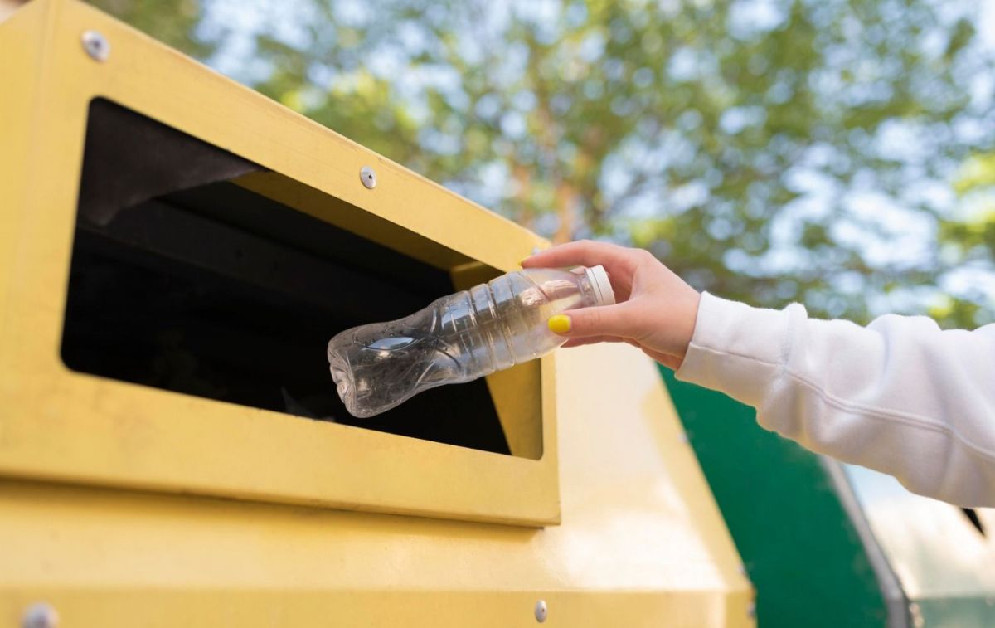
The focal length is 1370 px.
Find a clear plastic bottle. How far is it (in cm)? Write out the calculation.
Location: (459, 335)
Opposite edges: (337, 383), (607, 279)
Apparent size = √((607 − 337)² + (383 − 279)²) = 289 px
Real size ≈ 20.0 cm
Depth = focal length × real size ÷ apparent size = 1370 × 20.0 ÷ 289 = 94.8 cm
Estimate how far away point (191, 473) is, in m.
0.710
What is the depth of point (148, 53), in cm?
73.0
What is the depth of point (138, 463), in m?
0.690
